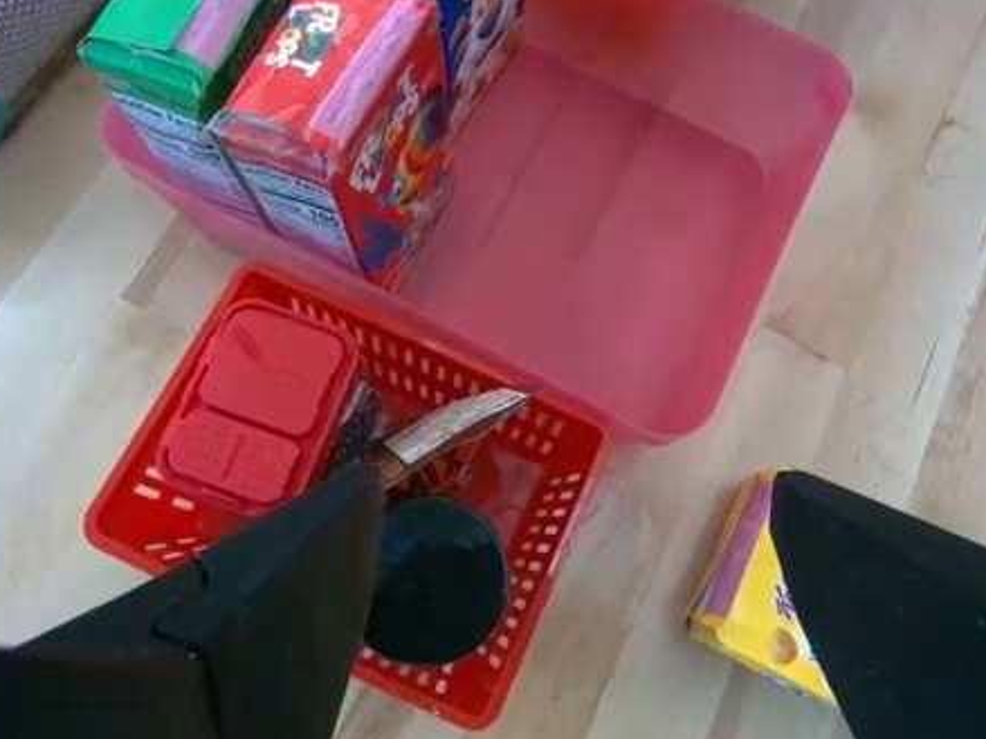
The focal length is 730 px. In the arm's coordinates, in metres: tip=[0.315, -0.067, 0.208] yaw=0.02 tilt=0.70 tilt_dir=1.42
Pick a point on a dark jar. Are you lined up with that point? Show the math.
Dark jar: at (430, 589)
Spot straight below the gripper: (508, 553)
Error right in the image ~ -0.020 m
Error up in the image ~ -0.009 m
Image right, in the arm's axes = (cos(yaw), sin(yaw)) = (cos(0.02), sin(0.02)) = (1.000, 0.020)
Image up, in the arm's axes = (-sin(yaw), cos(yaw)) = (-0.020, 1.000)
Move = error right * image right + error up * image up = -0.020 * (1.000, 0.020) + (-0.009) * (-0.020, 1.000) = (-0.020, -0.009) m
Goal = tip + move = (0.315, -0.067) + (-0.020, -0.009) = (0.295, -0.076) m
Length of the move = sqrt((-0.020)**2 + (-0.009)**2) = 0.022 m
Lined up (within 0.02 m)? 0.022 >= 0.02, so no
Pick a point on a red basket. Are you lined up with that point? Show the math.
Red basket: at (531, 443)
Spot straight below the gripper: (508, 553)
Error right in the image ~ 0.022 m
Error up in the image ~ 0.053 m
Image right, in the arm's axes = (cos(yaw), sin(yaw)) = (cos(0.02), sin(0.02)) = (1.000, 0.020)
Image up, in the arm's axes = (-sin(yaw), cos(yaw)) = (-0.020, 1.000)
Move = error right * image right + error up * image up = 0.022 * (1.000, 0.020) + 0.053 * (-0.020, 1.000) = (0.021, 0.053) m
Goal = tip + move = (0.315, -0.067) + (0.021, 0.053) = (0.336, -0.014) m
Length of the move = sqrt(0.021**2 + 0.053**2) = 0.057 m
Lined up (within 0.02 m)? 0.057 >= 0.02, so no
